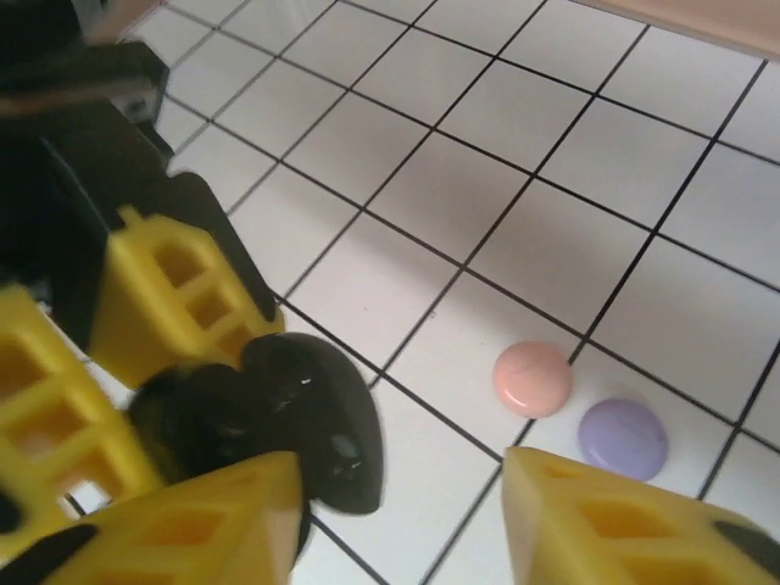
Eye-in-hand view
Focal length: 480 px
To grab the pink disc at (533, 378), should the gripper head right or left in the camera's view? Answer in JSON.
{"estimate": "right"}
To place a caption next to the pink disc at (533, 378) inside the gap between the pink disc at (533, 378) and the gripper, should it sit to the right or left of the pink disc at (533, 378)? Answer in JSON.
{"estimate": "left"}
